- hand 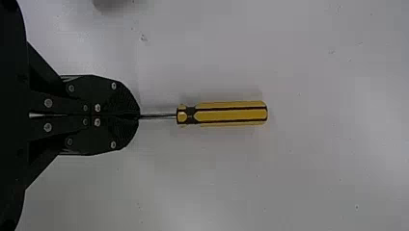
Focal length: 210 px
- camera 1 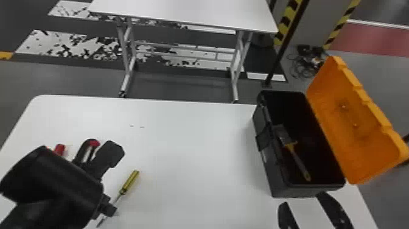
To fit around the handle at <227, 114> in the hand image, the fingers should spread 2 cm.
